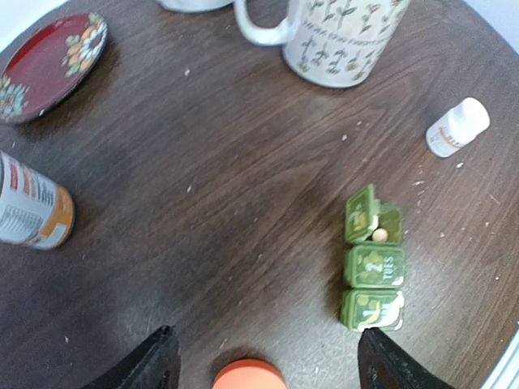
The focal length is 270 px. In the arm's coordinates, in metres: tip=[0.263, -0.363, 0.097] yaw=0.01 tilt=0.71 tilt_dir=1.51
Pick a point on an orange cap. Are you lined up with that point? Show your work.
Orange cap: pixel (246, 373)
Where the gripper would land if lowered straight down: (261, 315)
Gap right in the image ≈ -0.010 m
Gap up in the image ≈ -0.037 m
Image right, in the arm's axes = (cos(yaw), sin(yaw)) = (cos(0.01), sin(0.01)) = (1.000, 0.010)
Image up, in the arm's axes = (-sin(yaw), cos(yaw)) = (-0.010, 1.000)
Move = gap right × image right + gap up × image up = -0.010 × (1.000, 0.010) + (-0.037) × (-0.010, 1.000) = (-0.010, -0.037) m
New position = tip + move = (0.263, -0.363) + (-0.010, -0.037) = (0.253, -0.400) m
Distance to move = √((-0.010)² + (-0.037)²) = 0.038 m
Lined up (within 0.02 m)? 0.038 ≥ 0.02, so no
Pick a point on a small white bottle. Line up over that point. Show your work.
Small white bottle: pixel (458, 127)
Where the gripper would land if lowered straight down: (261, 315)
Gap right in the image ≈ 0.156 m
Gap up in the image ≈ 0.135 m
Image right, in the arm's axes = (cos(yaw), sin(yaw)) = (cos(0.01), sin(0.01)) = (1.000, 0.010)
Image up, in the arm's axes = (-sin(yaw), cos(yaw)) = (-0.010, 1.000)
Move = gap right × image right + gap up × image up = 0.156 × (1.000, 0.010) + 0.135 × (-0.010, 1.000) = (0.155, 0.137) m
New position = tip + move = (0.263, -0.363) + (0.155, 0.137) = (0.418, -0.226) m
Distance to move = √(0.155² + 0.137²) = 0.207 m
Lined up before the move (within 0.02 m)? 0.207 ≥ 0.02, so no
